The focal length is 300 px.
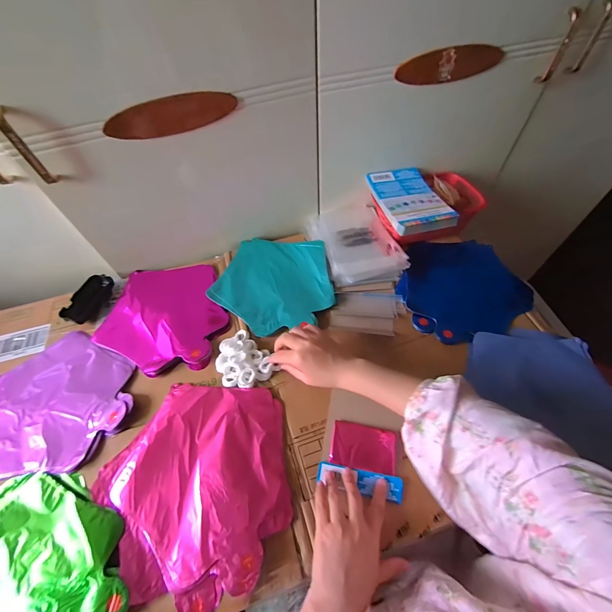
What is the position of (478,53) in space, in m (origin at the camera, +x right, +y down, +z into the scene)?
(0.290, -0.424, 0.509)

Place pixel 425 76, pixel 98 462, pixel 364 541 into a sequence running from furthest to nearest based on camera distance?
pixel 425 76 > pixel 98 462 > pixel 364 541

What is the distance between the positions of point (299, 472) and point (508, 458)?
0.868 feet

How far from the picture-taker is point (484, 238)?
55.60 inches

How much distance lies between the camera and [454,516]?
377 mm

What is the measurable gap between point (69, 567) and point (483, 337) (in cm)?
67.2

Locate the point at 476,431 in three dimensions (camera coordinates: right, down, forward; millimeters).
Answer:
(183, 134, 324)

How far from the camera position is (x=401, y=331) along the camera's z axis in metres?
0.539

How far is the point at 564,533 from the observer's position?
0.807ft

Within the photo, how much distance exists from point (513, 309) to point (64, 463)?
0.789m

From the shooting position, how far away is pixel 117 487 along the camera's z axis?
0.426m

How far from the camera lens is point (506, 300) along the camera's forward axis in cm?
57.9

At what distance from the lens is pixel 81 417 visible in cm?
47.2

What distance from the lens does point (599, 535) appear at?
0.750 feet

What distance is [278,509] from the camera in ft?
1.316

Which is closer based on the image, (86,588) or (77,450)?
(86,588)

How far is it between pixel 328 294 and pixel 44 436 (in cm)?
51.0

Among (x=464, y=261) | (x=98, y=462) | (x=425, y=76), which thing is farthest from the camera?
(x=464, y=261)

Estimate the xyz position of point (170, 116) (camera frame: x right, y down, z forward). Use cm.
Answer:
(-20.6, -28.6, 45.7)

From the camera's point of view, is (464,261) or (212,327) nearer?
(212,327)

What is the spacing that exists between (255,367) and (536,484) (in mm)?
378

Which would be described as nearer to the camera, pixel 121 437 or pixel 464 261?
pixel 121 437
